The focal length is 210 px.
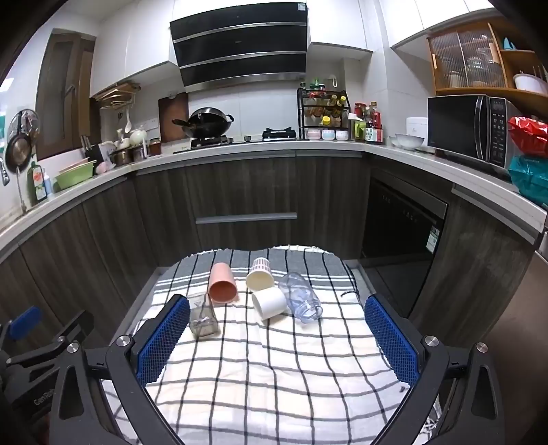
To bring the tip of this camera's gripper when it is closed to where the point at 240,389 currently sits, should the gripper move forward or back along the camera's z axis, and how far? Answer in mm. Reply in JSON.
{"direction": "forward", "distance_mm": 176}

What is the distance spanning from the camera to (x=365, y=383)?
0.964ft

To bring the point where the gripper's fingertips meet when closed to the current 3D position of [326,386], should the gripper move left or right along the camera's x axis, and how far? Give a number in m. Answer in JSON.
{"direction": "right", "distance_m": 0.087}

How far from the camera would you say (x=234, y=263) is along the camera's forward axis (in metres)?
0.685

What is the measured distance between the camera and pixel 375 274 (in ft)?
3.421

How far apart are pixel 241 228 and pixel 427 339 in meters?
1.178

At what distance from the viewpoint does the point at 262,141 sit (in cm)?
102.7

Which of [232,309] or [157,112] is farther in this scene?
[157,112]

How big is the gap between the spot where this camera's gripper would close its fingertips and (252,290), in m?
0.440

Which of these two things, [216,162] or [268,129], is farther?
[268,129]

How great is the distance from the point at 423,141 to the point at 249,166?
2.926ft

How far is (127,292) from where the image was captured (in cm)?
97.0

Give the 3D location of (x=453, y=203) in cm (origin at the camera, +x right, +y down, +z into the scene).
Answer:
(50.6, -9.2, 44.1)

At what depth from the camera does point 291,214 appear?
1176 mm

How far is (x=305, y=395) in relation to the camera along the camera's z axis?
0.293 m

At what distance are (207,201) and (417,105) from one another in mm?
1417

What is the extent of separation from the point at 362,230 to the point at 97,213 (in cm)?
147.5

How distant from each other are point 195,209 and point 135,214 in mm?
406

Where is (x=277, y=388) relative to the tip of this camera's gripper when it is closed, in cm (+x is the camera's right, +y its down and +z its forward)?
(0.0, 23.9, 18.0)

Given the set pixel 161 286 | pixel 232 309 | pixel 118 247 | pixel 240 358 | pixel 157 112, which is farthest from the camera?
pixel 157 112

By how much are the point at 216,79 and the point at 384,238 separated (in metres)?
1.490

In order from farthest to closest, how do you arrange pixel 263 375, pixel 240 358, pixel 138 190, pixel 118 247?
pixel 138 190 > pixel 118 247 > pixel 240 358 > pixel 263 375

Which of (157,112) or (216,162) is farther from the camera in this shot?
(157,112)

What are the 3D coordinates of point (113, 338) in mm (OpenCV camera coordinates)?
(-857, 538, 760)

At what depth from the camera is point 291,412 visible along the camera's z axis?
26.3 cm

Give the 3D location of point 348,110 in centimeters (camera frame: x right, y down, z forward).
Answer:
(49.3, -86.5, 121.5)

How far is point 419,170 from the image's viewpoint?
1.958 feet
